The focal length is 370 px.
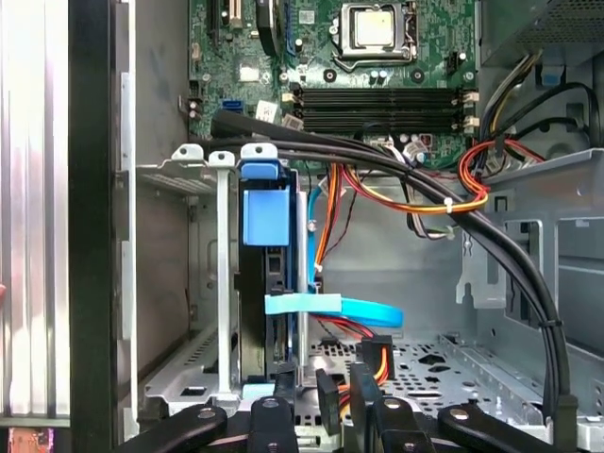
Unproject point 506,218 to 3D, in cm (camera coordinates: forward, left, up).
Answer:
(27.2, -15.0, 0.9)

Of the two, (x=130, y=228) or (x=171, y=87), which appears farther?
(x=171, y=87)

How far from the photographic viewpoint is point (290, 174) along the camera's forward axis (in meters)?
0.189

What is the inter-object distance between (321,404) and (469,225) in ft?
0.486

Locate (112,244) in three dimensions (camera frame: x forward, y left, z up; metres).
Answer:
(0.163, 0.083, -0.006)

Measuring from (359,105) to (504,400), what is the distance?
0.235m

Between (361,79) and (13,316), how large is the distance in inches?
14.74

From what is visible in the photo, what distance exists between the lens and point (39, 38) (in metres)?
0.333

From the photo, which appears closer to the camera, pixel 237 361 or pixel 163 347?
pixel 237 361

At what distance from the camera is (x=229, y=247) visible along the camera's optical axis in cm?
18.2

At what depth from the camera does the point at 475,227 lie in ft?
0.773

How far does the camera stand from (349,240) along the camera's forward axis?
0.334m

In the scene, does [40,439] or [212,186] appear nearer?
[212,186]

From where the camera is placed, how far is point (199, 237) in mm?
330

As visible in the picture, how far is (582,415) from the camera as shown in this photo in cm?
19.4

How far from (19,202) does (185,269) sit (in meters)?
0.168

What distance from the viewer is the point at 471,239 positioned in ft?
0.899

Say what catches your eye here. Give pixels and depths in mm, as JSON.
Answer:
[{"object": "black power plug", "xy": [327, 389], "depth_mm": 156}, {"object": "disk", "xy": [268, 284], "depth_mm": 182}]
